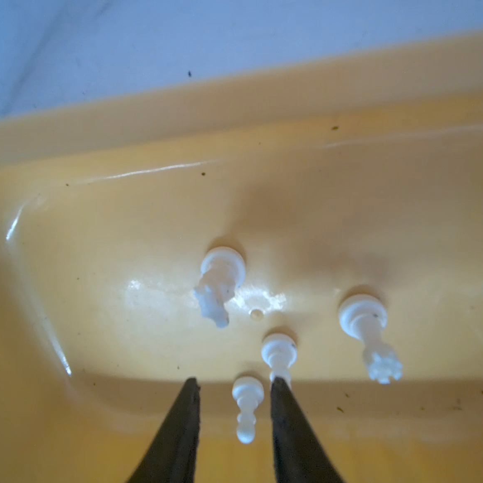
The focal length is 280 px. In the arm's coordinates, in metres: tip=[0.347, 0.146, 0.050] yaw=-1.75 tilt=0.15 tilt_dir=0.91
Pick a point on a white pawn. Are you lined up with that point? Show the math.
White pawn: at (247, 406)
Going straight down, the gripper lands at: (240, 318)
Error right in the picture ≈ 0.005 m
Error up in the picture ≈ -0.038 m
Picture right, in the arm's axes = (cos(yaw), sin(yaw)) = (cos(-1.75), sin(-1.75)) = (-0.178, -0.984)
Picture up, in the arm's axes = (-sin(yaw), cos(yaw)) = (0.984, -0.178)
Move = error right * picture right + error up * picture up = 0.005 * (-0.178, -0.984) + (-0.038) * (0.984, -0.178) = (-0.038, 0.002) m
Goal = tip + move = (0.347, 0.146) + (-0.038, 0.002) = (0.309, 0.148) m
Length of the move = sqrt((-0.038)^2 + 0.002^2) = 0.038 m
Lined up (within 0.02 m)? 0.038 >= 0.02, so no
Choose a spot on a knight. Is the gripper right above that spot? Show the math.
Knight: at (218, 279)
Going straight down, the gripper lands at: (240, 318)
Error right in the picture ≈ -0.007 m
Error up in the picture ≈ 0.028 m
Picture right, in the arm's axes = (cos(yaw), sin(yaw)) = (cos(-1.75), sin(-1.75)) = (-0.178, -0.984)
Picture up, in the arm's axes = (-sin(yaw), cos(yaw)) = (0.984, -0.178)
Move = error right * picture right + error up * picture up = -0.007 * (-0.178, -0.984) + 0.028 * (0.984, -0.178) = (0.029, 0.002) m
Goal = tip + move = (0.347, 0.146) + (0.029, 0.002) = (0.376, 0.148) m
Length of the move = sqrt(0.029^2 + 0.002^2) = 0.029 m
Lined up (within 0.02 m)? 0.029 >= 0.02, so no
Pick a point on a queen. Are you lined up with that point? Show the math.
Queen: at (366, 331)
Going straight down, the gripper lands at: (240, 318)
Error right in the picture ≈ 0.050 m
Error up in the picture ≈ 0.011 m, after correcting for the viewing angle (in raw pixels, the point is below the landing spot)
Picture right, in the arm's axes = (cos(yaw), sin(yaw)) = (cos(-1.75), sin(-1.75)) = (-0.178, -0.984)
Picture up, in the arm's axes = (-sin(yaw), cos(yaw)) = (0.984, -0.178)
Move = error right * picture right + error up * picture up = 0.050 * (-0.178, -0.984) + 0.011 * (0.984, -0.178) = (0.002, -0.051) m
Goal = tip + move = (0.347, 0.146) + (0.002, -0.051) = (0.349, 0.095) m
Length of the move = sqrt(0.002^2 + (-0.051)^2) = 0.051 m
Lined up (within 0.02 m)? 0.051 >= 0.02, so no
